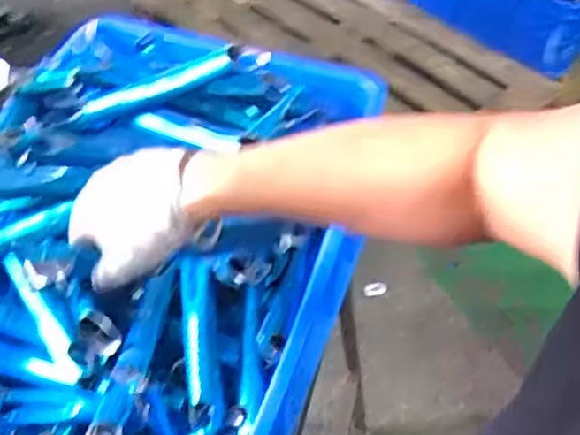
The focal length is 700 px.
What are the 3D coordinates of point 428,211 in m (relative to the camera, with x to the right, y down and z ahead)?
(0.083, -0.003, 0.422)

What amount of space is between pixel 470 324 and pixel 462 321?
2.0 cm

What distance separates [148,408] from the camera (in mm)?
544

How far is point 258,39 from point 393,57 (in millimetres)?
371

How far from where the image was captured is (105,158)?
2.111 feet

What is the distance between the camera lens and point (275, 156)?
0.422m

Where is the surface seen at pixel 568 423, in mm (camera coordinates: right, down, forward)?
(86, 64, 211)

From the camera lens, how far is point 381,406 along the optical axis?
1362 mm

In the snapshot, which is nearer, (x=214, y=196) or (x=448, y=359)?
(x=214, y=196)

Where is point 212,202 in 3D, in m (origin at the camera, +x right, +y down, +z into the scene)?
(-0.046, -0.009, 0.427)

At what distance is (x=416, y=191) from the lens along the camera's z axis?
0.416 meters

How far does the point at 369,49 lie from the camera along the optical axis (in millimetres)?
1985

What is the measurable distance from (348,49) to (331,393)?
1003 mm

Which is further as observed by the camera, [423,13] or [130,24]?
[423,13]

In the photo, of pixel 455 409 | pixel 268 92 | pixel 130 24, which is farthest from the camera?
pixel 455 409

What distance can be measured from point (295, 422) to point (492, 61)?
55.93 inches

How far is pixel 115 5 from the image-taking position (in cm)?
233.1

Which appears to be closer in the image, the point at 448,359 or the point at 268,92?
the point at 268,92

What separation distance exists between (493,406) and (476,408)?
6.9 cm

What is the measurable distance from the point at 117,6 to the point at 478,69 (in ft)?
3.880

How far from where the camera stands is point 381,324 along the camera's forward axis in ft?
4.958

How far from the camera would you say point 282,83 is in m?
0.732

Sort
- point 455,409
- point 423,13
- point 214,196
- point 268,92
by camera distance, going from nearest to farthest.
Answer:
point 214,196 < point 268,92 < point 455,409 < point 423,13
